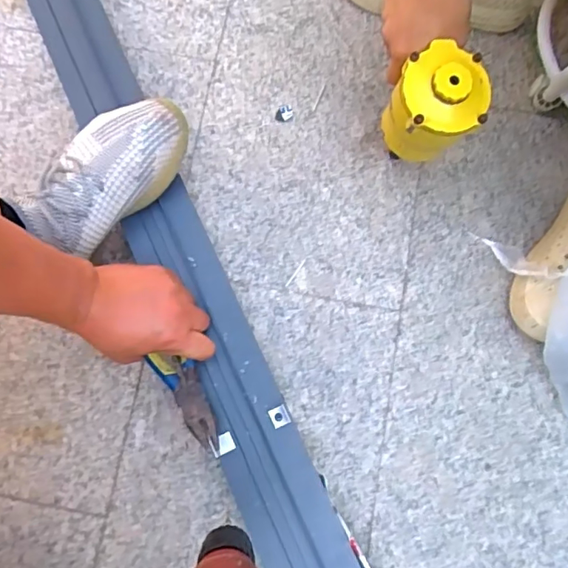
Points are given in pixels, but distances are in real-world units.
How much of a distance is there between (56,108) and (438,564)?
743 mm

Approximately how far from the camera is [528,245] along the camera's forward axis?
68.5cm

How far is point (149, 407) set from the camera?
24.94 inches

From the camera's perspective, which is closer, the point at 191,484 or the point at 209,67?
the point at 191,484

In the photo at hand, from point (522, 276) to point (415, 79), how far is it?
0.929 feet

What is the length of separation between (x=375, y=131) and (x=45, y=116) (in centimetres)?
44.6

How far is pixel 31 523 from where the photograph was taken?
23.73 inches

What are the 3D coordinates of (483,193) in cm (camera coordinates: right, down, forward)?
(26.4, -12.0, 70.3)

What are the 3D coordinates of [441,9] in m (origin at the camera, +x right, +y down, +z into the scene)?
(0.152, -0.264, 0.512)

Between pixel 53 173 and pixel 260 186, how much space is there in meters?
0.253

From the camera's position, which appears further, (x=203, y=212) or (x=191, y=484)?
(x=203, y=212)

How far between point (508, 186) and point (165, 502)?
1.924 ft

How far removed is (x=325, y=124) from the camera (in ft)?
2.349

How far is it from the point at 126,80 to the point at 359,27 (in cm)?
33.5

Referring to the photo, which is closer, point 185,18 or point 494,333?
point 494,333

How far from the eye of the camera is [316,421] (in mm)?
631

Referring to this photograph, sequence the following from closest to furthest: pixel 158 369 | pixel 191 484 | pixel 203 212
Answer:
pixel 158 369
pixel 191 484
pixel 203 212

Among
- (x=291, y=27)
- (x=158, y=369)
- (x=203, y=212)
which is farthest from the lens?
(x=291, y=27)

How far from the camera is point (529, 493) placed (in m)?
0.618

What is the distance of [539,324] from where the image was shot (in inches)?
24.39

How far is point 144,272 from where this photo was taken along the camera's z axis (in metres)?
0.531

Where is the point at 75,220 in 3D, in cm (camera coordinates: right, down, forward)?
(-21.4, -6.5, 54.3)

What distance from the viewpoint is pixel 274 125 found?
0.718 meters
